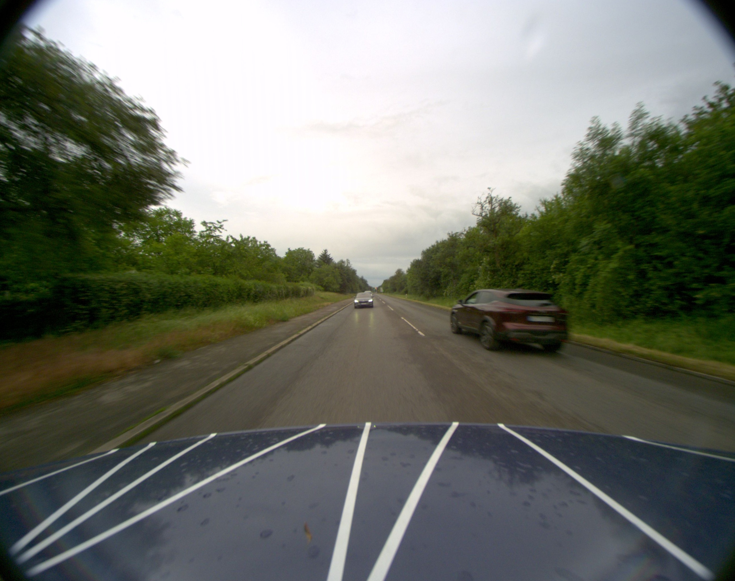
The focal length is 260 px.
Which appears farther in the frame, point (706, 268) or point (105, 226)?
point (706, 268)

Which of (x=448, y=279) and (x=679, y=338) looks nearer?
(x=679, y=338)

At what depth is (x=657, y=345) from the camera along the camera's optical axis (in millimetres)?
7172

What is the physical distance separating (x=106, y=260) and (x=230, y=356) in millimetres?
8195

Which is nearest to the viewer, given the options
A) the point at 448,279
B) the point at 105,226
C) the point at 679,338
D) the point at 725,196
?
the point at 105,226

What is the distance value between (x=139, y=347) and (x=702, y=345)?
1471 centimetres

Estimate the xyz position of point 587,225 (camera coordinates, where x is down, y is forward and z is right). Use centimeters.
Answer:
(-299, 1143, 967)

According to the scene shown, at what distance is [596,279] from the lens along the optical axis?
1020 centimetres

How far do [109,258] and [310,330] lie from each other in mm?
8454

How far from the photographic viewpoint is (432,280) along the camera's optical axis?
38.5 metres

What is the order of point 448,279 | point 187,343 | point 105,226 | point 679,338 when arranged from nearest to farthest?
point 105,226 → point 187,343 → point 679,338 → point 448,279

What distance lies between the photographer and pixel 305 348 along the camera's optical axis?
7716mm

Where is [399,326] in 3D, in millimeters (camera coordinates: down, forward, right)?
(1467, 11496, 1368)

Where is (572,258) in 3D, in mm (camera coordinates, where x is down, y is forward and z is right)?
(-1641, 12011, 9480)

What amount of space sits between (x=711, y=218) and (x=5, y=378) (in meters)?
17.8

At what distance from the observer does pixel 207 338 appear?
7711 millimetres

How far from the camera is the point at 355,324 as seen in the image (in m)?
12.8

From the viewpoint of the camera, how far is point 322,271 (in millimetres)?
65022

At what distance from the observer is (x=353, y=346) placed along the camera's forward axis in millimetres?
7917

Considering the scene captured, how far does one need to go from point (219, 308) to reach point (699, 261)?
19.5m

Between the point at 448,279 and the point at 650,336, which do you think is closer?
the point at 650,336

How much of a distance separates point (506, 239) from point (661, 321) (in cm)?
942

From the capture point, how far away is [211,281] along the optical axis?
43.7 ft
